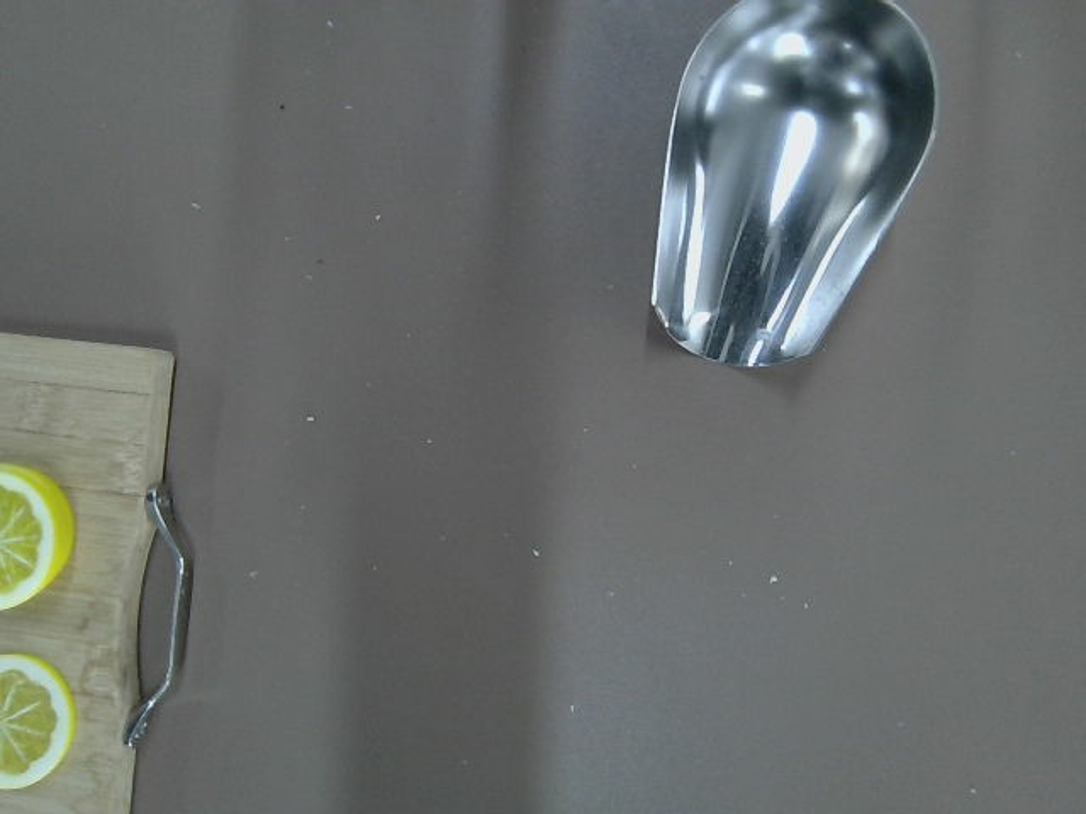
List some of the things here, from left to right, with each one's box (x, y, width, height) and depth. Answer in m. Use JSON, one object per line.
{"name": "wooden cutting board", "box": [0, 334, 173, 480], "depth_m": 0.348}
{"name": "yellow lemon half", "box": [0, 463, 75, 147], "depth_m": 0.332}
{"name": "yellow lemon half", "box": [0, 655, 76, 135], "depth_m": 0.342}
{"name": "metal scoop", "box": [652, 0, 285, 366], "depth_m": 0.311}

